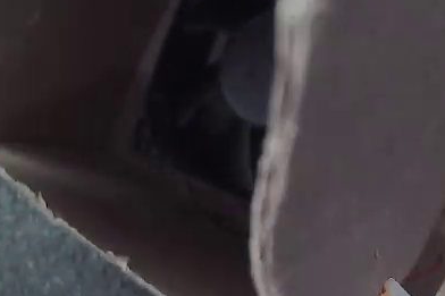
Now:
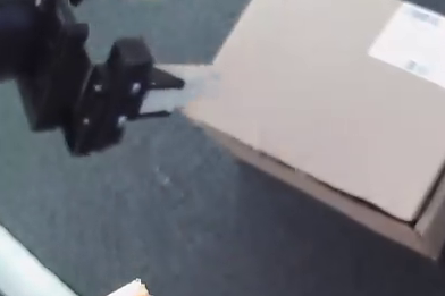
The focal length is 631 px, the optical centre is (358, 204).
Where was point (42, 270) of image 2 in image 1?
out of view
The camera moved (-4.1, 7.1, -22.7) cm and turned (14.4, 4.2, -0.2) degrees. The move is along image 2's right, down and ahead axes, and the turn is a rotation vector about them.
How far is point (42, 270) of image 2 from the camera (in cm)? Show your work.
Match in image 1: out of view, so can't triangulate
Depth by eye ≈ 48.9 cm
